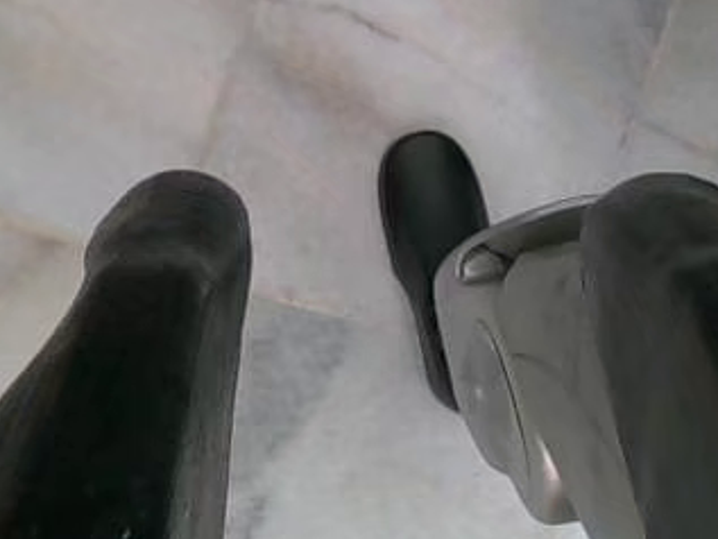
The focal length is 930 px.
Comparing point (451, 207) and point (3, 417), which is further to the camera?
point (451, 207)

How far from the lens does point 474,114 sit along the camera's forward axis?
2.042 ft

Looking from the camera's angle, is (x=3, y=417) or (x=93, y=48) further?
(x=93, y=48)

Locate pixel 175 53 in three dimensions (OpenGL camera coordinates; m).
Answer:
(-0.123, 0.146, -0.612)

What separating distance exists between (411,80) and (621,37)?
0.486 feet

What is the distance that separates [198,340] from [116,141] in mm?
571

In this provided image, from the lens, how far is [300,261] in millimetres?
627

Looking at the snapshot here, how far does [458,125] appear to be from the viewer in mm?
623

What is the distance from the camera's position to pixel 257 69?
0.61 m

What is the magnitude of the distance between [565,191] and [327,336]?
0.619ft

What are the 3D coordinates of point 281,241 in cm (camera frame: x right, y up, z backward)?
(-5.1, 2.0, -62.6)

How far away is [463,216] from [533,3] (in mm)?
160

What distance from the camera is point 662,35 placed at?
62.4cm

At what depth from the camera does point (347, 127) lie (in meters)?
0.62

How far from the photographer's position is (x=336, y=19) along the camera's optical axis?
0.61 meters

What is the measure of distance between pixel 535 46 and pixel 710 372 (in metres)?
0.58

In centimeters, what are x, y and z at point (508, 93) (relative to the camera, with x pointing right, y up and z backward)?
(10.2, 12.0, -62.2)

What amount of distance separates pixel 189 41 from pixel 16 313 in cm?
21.6

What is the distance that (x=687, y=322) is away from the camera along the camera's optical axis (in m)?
0.08

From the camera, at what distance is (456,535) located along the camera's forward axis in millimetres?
650
